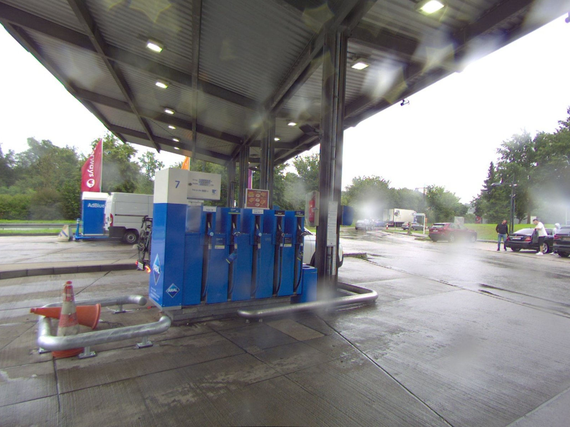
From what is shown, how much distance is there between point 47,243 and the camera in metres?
14.9

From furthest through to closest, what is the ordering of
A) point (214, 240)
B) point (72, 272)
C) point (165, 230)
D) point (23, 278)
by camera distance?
point (72, 272)
point (23, 278)
point (214, 240)
point (165, 230)

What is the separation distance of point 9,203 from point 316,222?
42.0 m

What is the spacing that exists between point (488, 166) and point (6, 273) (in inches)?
2071

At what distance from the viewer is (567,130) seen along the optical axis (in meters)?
47.1

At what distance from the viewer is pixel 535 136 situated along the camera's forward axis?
4935cm

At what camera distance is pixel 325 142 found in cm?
650

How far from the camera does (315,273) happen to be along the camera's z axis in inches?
252

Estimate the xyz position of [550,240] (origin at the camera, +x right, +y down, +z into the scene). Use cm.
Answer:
(1320, 129, 1816)

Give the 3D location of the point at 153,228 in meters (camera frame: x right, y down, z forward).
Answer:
(-1.75, 0.19, 4.58)

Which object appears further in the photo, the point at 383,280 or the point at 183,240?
the point at 383,280

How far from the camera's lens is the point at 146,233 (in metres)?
4.43

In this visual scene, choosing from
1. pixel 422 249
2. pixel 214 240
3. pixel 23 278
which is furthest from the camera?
pixel 422 249

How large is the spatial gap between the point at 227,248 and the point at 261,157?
24.0 ft

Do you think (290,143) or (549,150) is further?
(549,150)

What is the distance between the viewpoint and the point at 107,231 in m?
16.3

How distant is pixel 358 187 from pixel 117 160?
4903 cm

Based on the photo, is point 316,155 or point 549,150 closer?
point 316,155

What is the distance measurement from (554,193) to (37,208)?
67.9m

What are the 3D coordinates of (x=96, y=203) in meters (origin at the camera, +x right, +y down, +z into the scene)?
(-10.14, -0.54, 18.39)

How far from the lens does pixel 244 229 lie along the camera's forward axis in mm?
5308

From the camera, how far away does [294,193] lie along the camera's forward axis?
60118mm

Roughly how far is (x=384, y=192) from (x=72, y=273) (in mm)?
76378
